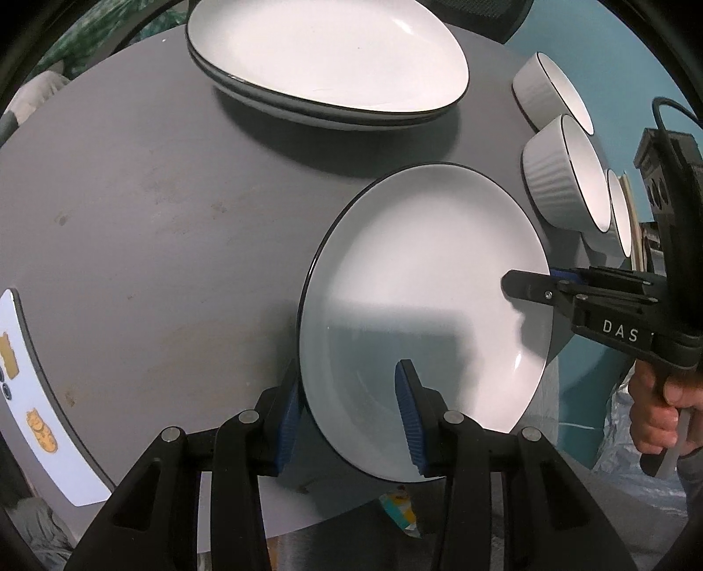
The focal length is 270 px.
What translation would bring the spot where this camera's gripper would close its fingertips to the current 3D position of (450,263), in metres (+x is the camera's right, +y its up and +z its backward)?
(0.052, 0.051, -0.003)

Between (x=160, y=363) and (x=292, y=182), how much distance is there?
0.377 ft

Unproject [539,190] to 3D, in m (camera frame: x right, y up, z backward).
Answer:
(0.157, 0.087, -0.171)

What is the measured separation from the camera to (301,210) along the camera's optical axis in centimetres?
12.8

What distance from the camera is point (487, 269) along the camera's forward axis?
0.14 m

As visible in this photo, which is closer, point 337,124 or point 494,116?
point 337,124

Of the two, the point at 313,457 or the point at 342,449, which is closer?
the point at 342,449

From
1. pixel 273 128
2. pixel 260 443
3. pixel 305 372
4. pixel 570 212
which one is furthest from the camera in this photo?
pixel 570 212

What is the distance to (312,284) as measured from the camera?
0.332 feet

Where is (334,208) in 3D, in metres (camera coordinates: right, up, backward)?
(-0.009, 0.044, -0.133)

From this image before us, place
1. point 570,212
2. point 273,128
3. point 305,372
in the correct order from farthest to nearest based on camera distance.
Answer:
1. point 570,212
2. point 273,128
3. point 305,372

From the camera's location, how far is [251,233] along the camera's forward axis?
12.1 cm

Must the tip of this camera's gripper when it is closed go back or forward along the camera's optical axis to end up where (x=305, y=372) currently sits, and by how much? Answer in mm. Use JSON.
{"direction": "back", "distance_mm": 32}

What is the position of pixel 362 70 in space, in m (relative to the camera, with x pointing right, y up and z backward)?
(0.008, 0.143, -0.127)

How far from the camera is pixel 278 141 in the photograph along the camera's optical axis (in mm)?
122

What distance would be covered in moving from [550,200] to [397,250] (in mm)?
158

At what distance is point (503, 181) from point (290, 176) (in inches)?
6.39

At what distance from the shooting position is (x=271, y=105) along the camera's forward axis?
90mm

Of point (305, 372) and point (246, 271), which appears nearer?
point (305, 372)

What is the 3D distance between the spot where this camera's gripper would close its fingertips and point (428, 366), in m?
0.04

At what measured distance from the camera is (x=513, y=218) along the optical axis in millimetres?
123

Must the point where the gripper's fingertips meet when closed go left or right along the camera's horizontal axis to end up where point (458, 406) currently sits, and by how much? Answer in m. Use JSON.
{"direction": "right", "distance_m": 0.062}

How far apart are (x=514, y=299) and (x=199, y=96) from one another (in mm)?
224

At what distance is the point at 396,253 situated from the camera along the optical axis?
0.12 m

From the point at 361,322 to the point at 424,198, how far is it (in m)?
0.07

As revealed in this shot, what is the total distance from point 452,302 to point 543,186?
0.466 ft

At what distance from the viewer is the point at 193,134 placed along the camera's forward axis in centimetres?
10.7
